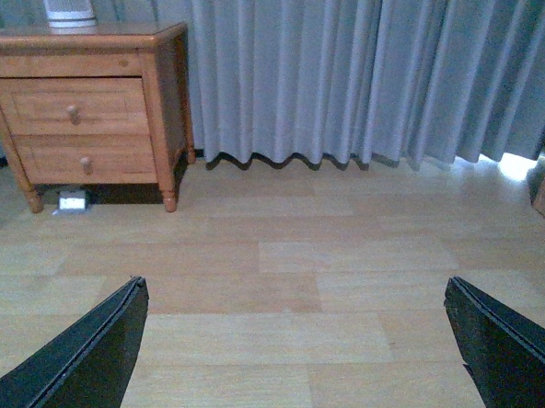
(1) In this picture, how far from the camera is the curtain at column 356, row 67?
Solution: 47 in.
(2) What's nearer the camera in this picture, the surface at column 75, row 51 or the surface at column 276, row 176?
Solution: The surface at column 75, row 51.
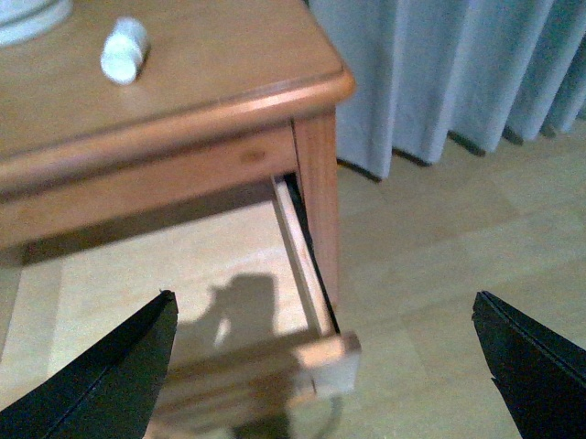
(3) In this picture, how far from the camera is the surface at column 388, row 263?
Solution: 30 in.
(4) What's nearer the camera in this picture, the surface at column 500, row 85 or the medicine bottle at column 124, row 50?
Solution: The medicine bottle at column 124, row 50.
